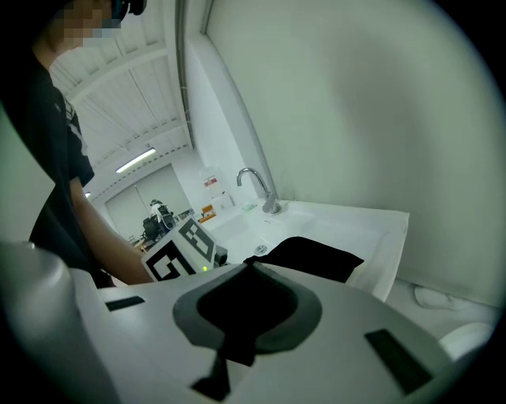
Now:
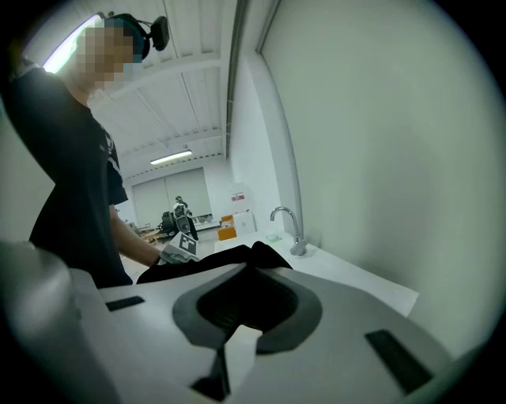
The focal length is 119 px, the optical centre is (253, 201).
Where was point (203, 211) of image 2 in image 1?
[182, 208]
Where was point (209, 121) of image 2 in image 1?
[167, 113]
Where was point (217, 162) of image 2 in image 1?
[185, 155]
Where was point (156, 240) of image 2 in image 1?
[145, 250]
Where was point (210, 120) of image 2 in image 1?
[167, 111]
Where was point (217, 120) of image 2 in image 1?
[174, 110]
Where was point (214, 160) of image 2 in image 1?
[181, 153]
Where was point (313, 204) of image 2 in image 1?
[279, 163]
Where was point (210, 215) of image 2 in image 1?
[191, 210]
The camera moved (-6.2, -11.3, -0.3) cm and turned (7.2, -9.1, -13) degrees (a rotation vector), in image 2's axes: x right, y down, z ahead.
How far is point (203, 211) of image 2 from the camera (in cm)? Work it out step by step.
In image 1: (182, 208)
Lens distortion: too large to triangulate
Estimated depth: about 394.7 cm
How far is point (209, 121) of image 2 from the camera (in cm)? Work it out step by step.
In image 1: (167, 113)
Lens distortion: too large to triangulate
Estimated depth: about 225.1 cm
